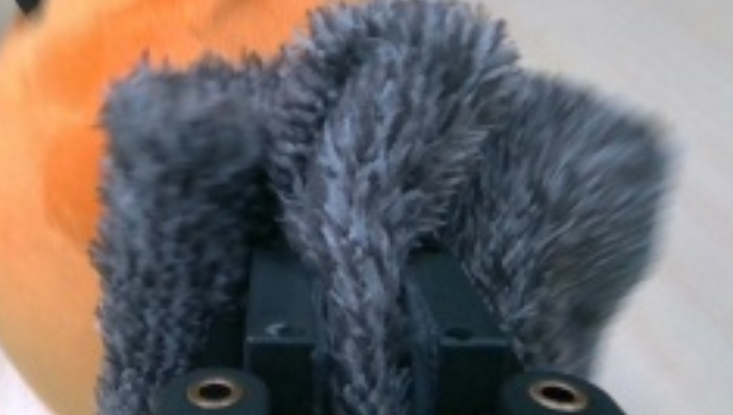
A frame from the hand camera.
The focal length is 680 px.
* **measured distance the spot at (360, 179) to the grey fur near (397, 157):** 0.2 inches
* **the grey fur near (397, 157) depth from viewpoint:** 3.4 inches
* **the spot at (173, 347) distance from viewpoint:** 3.4 inches
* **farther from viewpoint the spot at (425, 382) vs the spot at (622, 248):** the spot at (622, 248)
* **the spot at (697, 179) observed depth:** 11.2 inches
